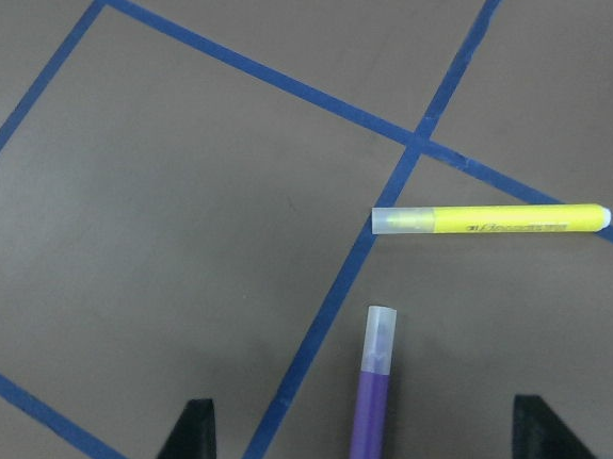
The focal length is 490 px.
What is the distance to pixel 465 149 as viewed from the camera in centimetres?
29.9

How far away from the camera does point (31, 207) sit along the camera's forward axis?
1.035ft

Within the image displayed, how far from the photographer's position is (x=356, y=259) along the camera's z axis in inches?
11.36

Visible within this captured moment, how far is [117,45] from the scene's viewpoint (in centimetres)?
33.9

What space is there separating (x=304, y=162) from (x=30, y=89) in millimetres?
193

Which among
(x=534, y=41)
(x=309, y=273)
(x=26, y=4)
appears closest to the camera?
(x=309, y=273)

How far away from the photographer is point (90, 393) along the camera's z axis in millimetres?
283

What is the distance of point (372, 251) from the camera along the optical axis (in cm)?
28.9

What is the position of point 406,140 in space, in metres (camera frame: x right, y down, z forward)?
(0.062, -0.055, 0.304)

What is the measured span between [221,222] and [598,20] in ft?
0.899

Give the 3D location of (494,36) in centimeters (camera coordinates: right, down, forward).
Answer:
(12.1, -12.5, 31.7)

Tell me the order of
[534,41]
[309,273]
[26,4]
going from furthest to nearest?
[26,4]
[534,41]
[309,273]

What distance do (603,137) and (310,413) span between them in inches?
9.37

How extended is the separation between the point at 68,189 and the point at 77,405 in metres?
0.131

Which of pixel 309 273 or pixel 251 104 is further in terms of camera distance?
pixel 251 104

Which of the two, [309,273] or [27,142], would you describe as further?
[27,142]

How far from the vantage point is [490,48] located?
315 mm

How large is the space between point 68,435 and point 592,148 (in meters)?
0.346

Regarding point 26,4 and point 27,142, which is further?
point 26,4

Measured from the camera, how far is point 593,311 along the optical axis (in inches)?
10.59

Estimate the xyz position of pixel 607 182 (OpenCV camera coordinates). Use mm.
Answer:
(178, -28, 287)

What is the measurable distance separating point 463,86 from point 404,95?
0.122 ft

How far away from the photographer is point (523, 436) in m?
0.136
